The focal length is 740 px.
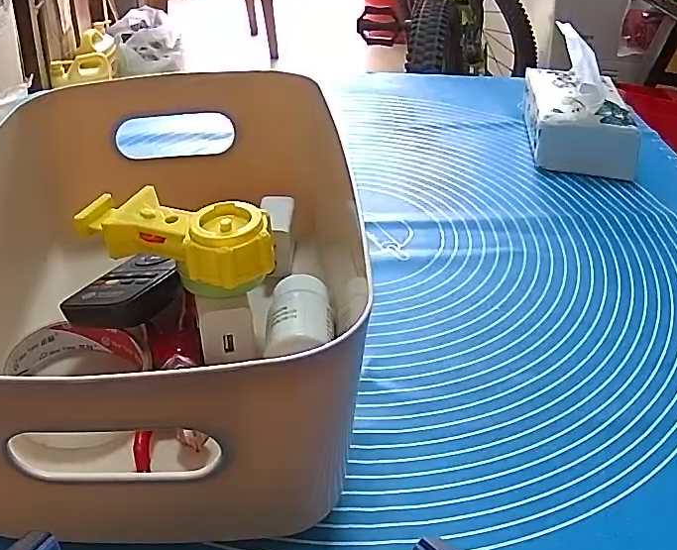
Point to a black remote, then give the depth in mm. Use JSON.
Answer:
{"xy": [125, 294], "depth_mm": 376}

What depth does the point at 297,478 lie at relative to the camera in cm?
28.6

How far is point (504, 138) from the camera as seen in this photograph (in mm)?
686

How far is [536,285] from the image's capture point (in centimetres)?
49.0

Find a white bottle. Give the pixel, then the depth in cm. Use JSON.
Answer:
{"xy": [298, 317], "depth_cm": 38.8}

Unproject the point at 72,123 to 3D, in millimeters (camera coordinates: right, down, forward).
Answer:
(-178, -108, 478)

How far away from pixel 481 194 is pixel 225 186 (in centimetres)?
20.8

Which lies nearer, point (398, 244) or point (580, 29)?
point (398, 244)

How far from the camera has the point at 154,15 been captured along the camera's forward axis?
2012 millimetres

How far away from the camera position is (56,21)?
168.6cm

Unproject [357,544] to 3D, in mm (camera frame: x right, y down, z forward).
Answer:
(10, 120, 318)

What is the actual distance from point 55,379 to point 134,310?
144 millimetres

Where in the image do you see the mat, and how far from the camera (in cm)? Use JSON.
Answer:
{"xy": [556, 359], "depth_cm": 42.7}

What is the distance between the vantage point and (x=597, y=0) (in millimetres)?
1589

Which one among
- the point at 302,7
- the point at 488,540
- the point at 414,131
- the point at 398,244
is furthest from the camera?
the point at 302,7

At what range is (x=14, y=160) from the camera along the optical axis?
0.439 m

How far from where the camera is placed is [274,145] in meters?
0.500

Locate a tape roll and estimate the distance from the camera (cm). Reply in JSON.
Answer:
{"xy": [80, 349], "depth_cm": 41.8}

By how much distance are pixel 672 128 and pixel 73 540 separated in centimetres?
123.7

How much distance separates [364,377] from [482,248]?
16.5 cm

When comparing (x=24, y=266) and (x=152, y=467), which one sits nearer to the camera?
(x=152, y=467)

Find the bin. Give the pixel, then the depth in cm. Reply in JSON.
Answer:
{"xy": [130, 408], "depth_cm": 24.3}
